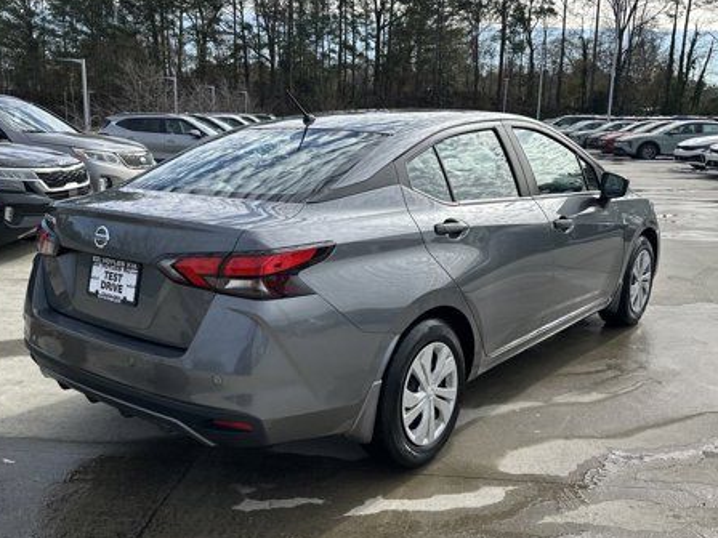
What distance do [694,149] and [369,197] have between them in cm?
2532

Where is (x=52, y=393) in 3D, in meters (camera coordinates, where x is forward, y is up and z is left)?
(4.20, -0.73, 1.80)

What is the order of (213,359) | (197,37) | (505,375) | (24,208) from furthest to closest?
(197,37), (24,208), (505,375), (213,359)

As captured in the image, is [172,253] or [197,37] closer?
[172,253]

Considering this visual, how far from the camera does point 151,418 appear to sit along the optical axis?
2905 millimetres

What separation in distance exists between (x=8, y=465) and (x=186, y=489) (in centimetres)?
90

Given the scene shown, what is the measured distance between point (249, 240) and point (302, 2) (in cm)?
6303

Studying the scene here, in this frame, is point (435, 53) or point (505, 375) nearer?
point (505, 375)

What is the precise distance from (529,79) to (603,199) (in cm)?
6931

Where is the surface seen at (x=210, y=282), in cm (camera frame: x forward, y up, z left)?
(272, -5, 56)

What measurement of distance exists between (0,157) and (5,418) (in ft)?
14.3

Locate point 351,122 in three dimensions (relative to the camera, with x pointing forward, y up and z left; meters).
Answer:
(3.96, 0.79, 0.04)

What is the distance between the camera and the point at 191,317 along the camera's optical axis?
276cm

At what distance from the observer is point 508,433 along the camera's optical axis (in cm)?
389

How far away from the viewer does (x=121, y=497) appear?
3.13 m

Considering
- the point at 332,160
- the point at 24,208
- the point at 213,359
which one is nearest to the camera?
the point at 213,359

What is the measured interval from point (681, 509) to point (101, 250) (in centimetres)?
268

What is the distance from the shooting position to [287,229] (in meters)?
2.82

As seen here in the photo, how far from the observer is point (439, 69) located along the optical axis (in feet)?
216

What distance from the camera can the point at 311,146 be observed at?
3678 mm

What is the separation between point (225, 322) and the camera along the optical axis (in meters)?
2.70

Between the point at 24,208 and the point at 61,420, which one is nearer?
the point at 61,420

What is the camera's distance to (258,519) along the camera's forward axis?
2.99 metres
